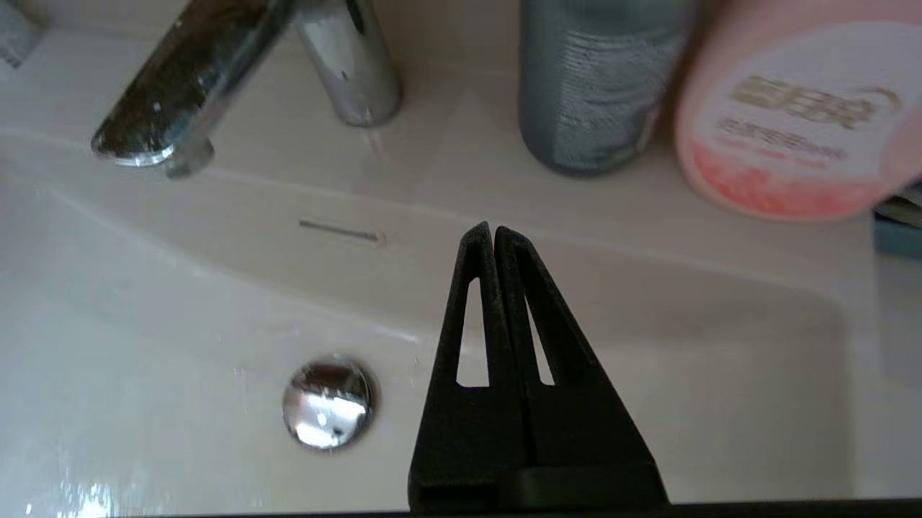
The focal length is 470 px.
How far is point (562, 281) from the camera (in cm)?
26.9
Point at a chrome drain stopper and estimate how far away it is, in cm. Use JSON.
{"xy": [329, 403], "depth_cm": 33.6}
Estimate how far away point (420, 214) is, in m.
0.267
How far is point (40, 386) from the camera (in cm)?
35.6
